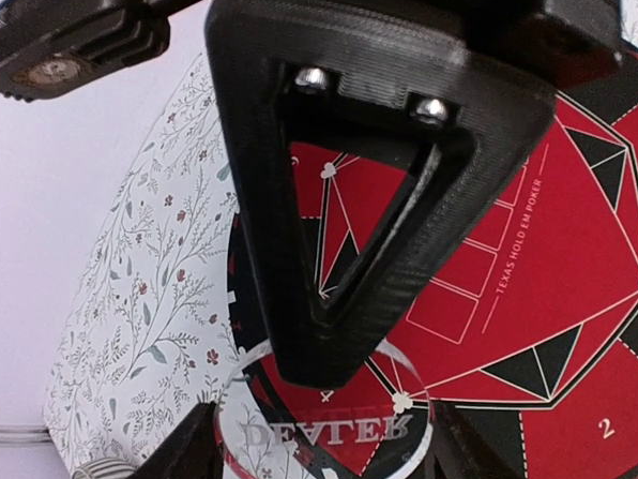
The 3D distance between the spot at 593,361 and the spot at 241,303 comes to 30.4 cm.
In the comparison between the spot at 497,223 and the spot at 272,239, the closer to the camera is the spot at 272,239.
The distance between the lens and the spot at 64,466 is 48.1 cm.
The distance separating the spot at 64,466 and the spot at 407,15 is roughly 80.3 cm.
Of the spot at 23,230 and the spot at 593,361, the one sitting further away is the spot at 23,230.
The spot at 407,15 is at a depth of 4.9 cm.
Along the camera's viewing axis, the spot at 241,303 is 34.3 cm out.
